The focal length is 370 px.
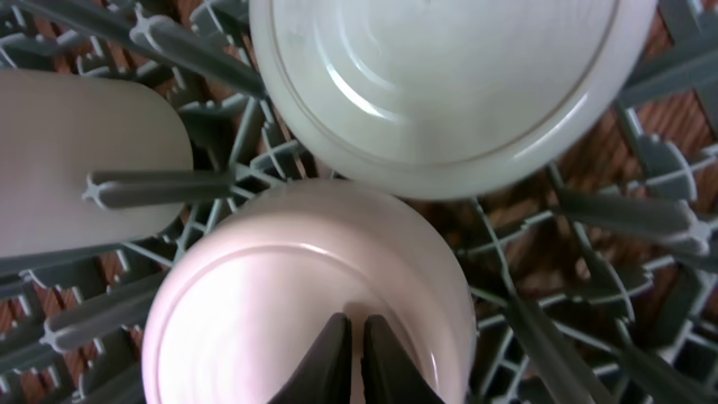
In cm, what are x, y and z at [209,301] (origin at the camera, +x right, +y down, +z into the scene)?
(-4.1, 2.8, 10.0)

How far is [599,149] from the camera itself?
0.165 meters

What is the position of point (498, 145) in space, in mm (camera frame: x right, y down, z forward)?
(35, -14, 90)

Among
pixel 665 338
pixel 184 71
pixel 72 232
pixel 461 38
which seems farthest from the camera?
pixel 184 71

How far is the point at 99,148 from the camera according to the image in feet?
0.430

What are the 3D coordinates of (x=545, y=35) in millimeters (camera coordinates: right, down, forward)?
(43, -38, 82)

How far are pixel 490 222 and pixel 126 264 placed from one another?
0.197 metres

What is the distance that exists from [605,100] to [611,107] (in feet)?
0.321

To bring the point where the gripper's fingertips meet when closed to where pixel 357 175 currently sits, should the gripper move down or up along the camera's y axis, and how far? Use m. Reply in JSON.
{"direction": "up", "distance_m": 0.042}

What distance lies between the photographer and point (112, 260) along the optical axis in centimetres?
21.9

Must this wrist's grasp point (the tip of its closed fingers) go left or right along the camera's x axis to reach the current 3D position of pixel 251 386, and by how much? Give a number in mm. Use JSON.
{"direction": "left", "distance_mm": 28}

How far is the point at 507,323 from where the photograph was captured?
16.6 cm

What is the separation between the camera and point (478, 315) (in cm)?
17.3

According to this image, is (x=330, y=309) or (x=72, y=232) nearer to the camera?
(x=330, y=309)

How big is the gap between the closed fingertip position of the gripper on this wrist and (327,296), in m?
0.012

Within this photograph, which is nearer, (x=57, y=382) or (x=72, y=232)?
(x=72, y=232)

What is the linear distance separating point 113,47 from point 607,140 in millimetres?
259

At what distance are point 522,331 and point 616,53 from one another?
10.4 centimetres

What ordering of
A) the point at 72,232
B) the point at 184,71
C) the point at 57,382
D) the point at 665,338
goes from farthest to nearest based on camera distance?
the point at 57,382, the point at 184,71, the point at 665,338, the point at 72,232

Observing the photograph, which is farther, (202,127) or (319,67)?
(202,127)

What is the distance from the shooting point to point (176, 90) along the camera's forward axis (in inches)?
7.27

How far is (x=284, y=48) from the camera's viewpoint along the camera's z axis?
9.7cm

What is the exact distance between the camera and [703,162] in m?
0.135

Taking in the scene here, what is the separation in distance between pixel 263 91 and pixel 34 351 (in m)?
0.172

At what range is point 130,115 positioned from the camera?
0.487 feet

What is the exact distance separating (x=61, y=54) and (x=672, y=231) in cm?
28.4

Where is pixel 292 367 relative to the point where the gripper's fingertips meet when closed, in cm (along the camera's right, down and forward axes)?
(-1.7, 0.9, 0.0)
